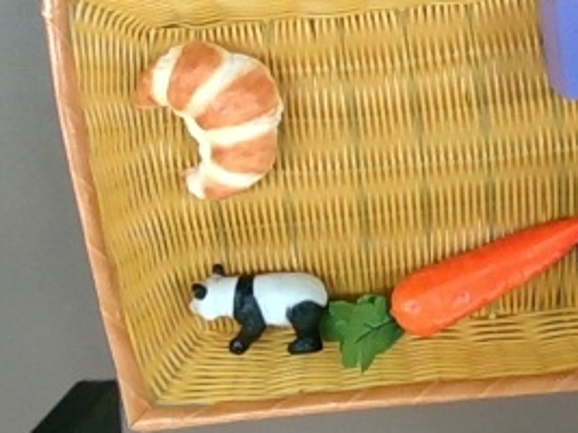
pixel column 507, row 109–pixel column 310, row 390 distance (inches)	8.7
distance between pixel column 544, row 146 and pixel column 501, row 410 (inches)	7.6
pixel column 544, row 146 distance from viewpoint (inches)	21.2
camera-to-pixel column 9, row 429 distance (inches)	25.7
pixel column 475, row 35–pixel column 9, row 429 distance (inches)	17.0
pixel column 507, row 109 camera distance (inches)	21.2
